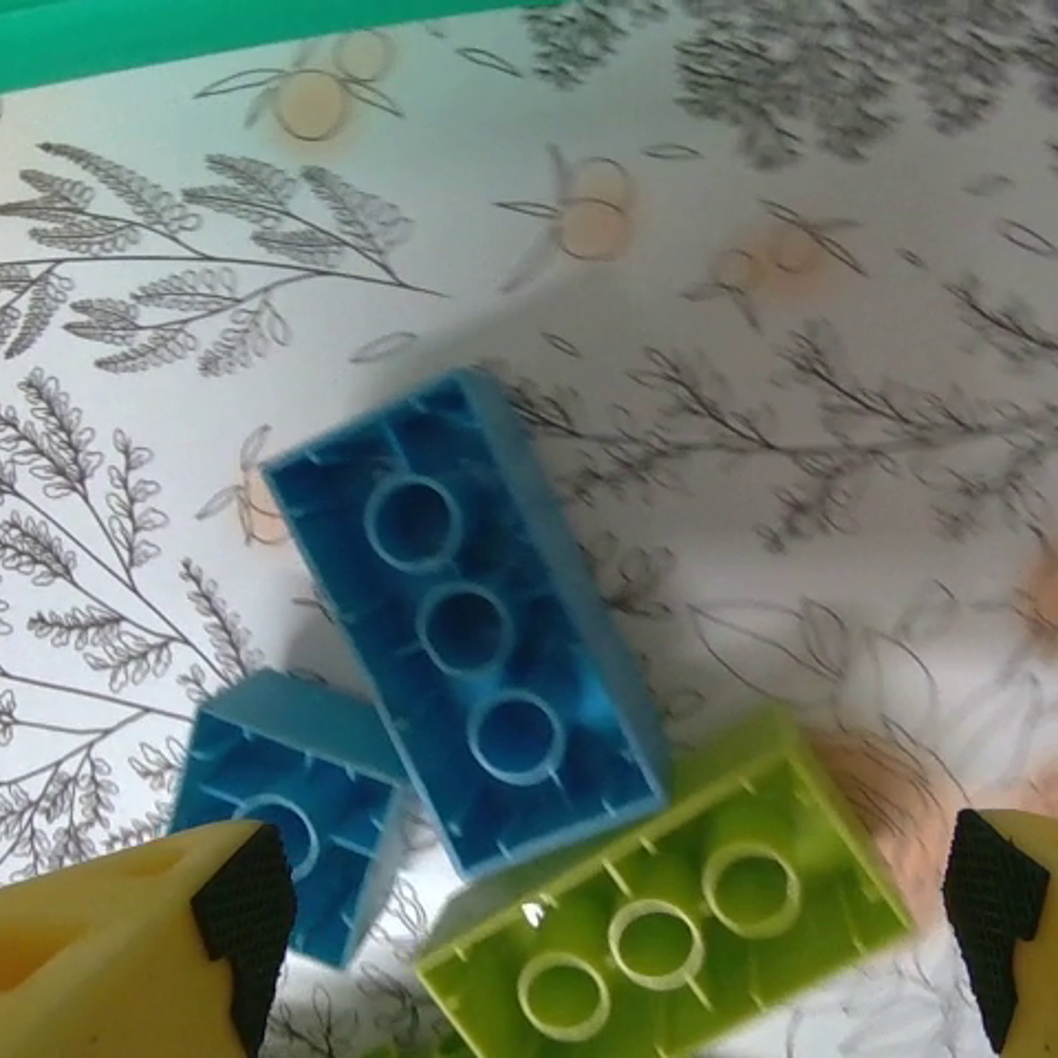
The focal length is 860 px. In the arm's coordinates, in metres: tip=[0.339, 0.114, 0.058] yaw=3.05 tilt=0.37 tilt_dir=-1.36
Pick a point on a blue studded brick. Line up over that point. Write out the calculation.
Blue studded brick: at (466, 618)
Spot straight below the gripper: (636, 778)
Error right in the image ≈ -0.024 m
Error up in the image ≈ 0.021 m
Image right, in the arm's axes = (cos(yaw), sin(yaw)) = (cos(3.05), sin(3.05)) = (-0.996, 0.091)
Image up, in the arm's axes = (-sin(yaw), cos(yaw)) = (-0.091, -0.996)
Move = error right × image right + error up × image up = -0.024 × (-0.996, 0.091) + 0.021 × (-0.091, -0.996) = (0.022, -0.023) m
Target = tip + move = (0.339, 0.114) + (0.022, -0.023) = (0.361, 0.091) m
Length of the move = √(0.022² + (-0.023)²) = 0.032 m
Lined up before the move (within 0.02 m)? 0.032 ≥ 0.02, so no
